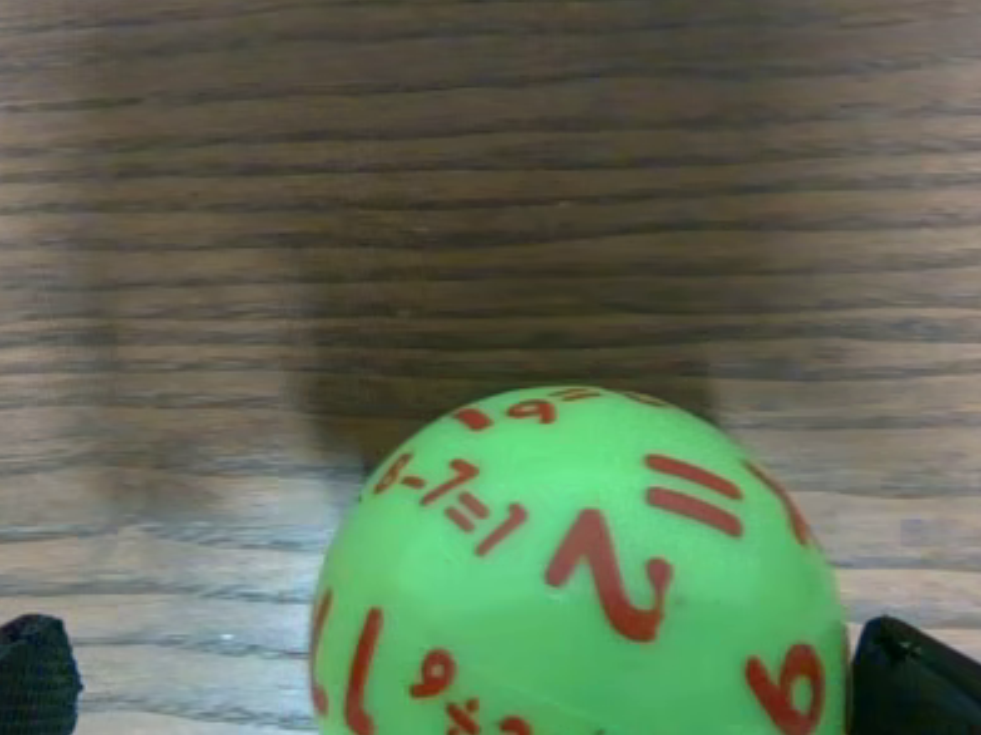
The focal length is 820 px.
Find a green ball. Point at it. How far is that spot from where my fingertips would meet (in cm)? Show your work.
Where the fingertips would meet: at (438, 663), depth ≈ 9.5 cm
Green ball: at (580, 623), depth ≈ 7.8 cm
Forward = object depth - fingertip depth = 7.8 - 9.5 = -1.7 cm
Right of the fingertips ≈ 1.4 cm
Down from the fingertips ≈ -1.0 cm
Total distance = √(forward² + right² + down²) = √((-1.7)² + 1.4² + (-1.0)²) = 2.4 cm
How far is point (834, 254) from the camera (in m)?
0.131
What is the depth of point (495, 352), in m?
0.133
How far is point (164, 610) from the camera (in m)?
0.140
